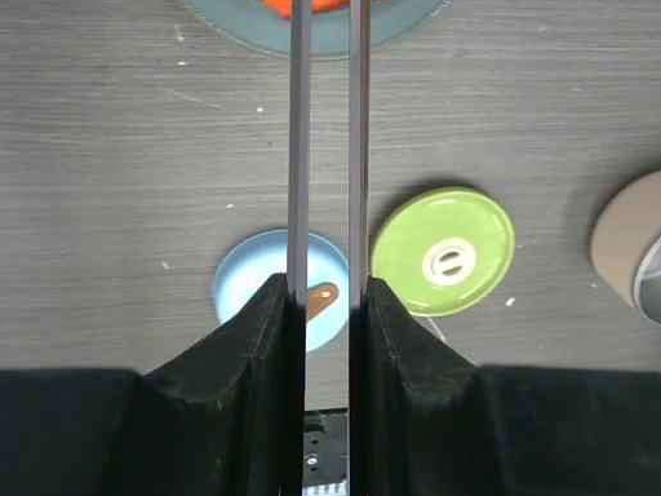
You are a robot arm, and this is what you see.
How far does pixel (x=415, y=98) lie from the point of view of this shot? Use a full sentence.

Looking through the camera, pixel (x=415, y=98) is about 0.342 m away.

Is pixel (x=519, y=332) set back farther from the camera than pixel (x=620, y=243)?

Yep.

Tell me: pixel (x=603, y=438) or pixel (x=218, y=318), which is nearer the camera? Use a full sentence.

In the depth comparison of pixel (x=603, y=438) and pixel (x=218, y=318), the closer one is pixel (x=603, y=438).

